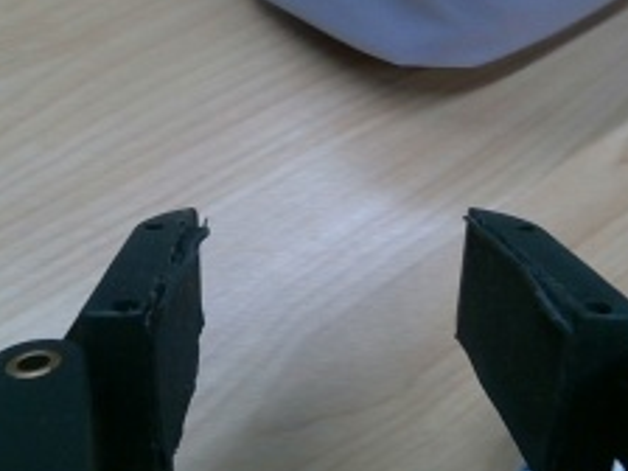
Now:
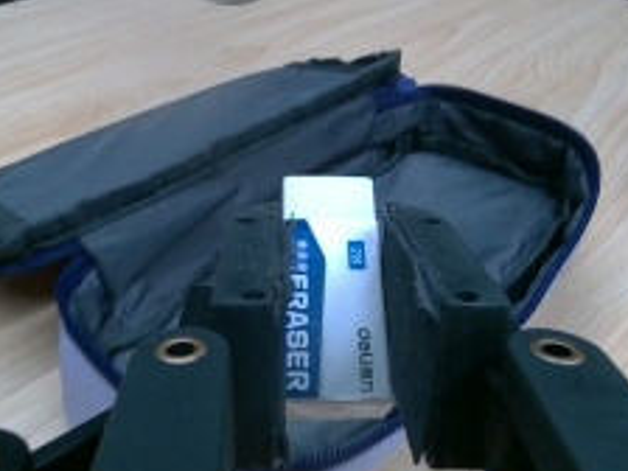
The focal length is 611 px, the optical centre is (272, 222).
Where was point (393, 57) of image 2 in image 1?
out of view
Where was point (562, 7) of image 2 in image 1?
out of view
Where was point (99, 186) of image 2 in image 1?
out of view
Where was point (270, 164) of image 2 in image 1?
out of view
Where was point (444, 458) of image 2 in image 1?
on the gripper
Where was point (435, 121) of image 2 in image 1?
out of view
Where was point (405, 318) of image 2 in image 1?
on the gripper
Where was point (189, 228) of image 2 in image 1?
out of view
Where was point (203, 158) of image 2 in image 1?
out of view
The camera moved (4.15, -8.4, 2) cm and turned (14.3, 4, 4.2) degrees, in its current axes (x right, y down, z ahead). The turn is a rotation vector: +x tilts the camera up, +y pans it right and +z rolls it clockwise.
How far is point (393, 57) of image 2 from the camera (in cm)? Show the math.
In image 1: out of view, so can't triangulate
Depth by eye ≈ 28.5 cm
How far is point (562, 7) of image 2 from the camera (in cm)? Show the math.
In image 1: out of view, so can't triangulate
Depth by eye ≈ 48.5 cm
